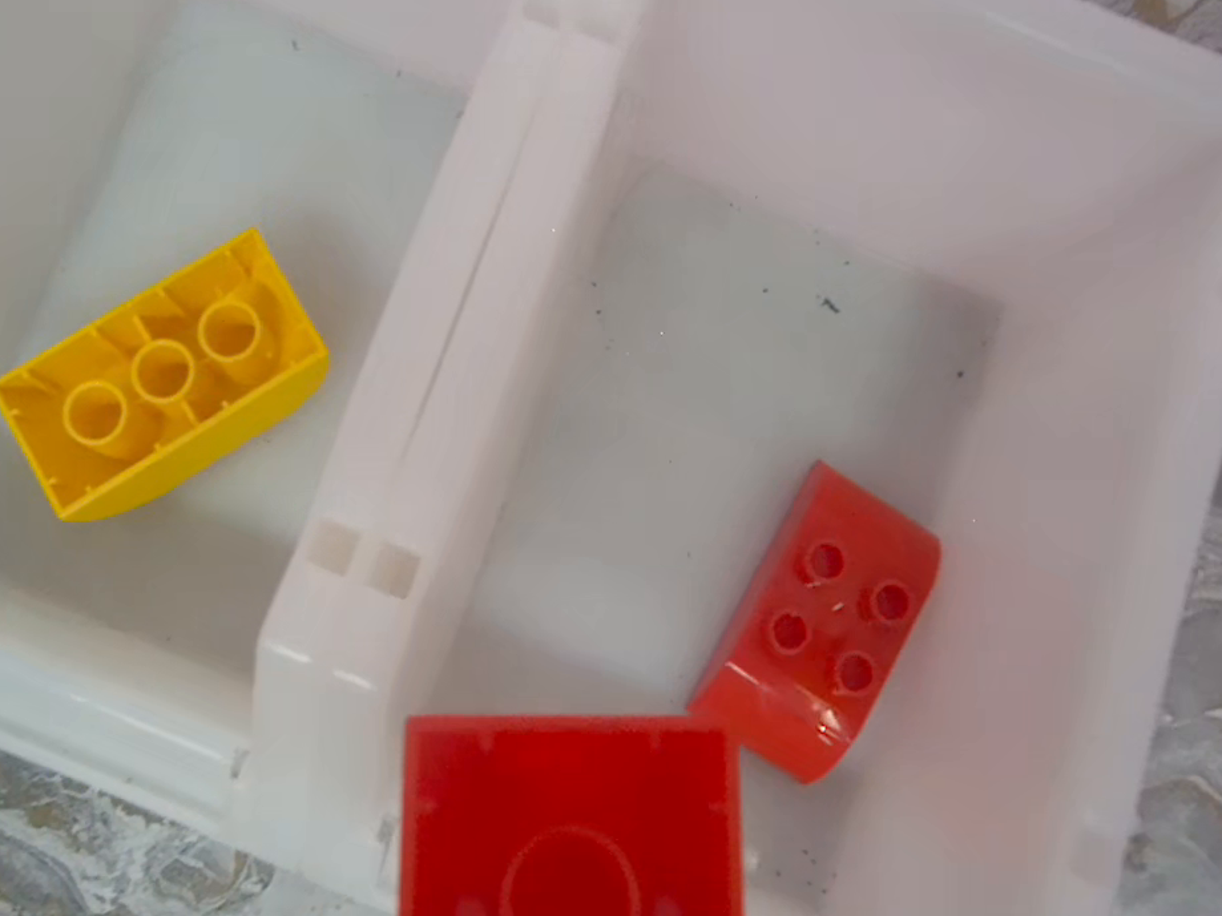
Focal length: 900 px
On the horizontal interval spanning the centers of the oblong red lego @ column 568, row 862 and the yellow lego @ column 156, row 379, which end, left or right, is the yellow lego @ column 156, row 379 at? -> left
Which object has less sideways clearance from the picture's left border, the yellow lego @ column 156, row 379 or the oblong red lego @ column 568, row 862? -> the yellow lego
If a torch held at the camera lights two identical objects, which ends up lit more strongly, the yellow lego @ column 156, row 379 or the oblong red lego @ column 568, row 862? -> the oblong red lego
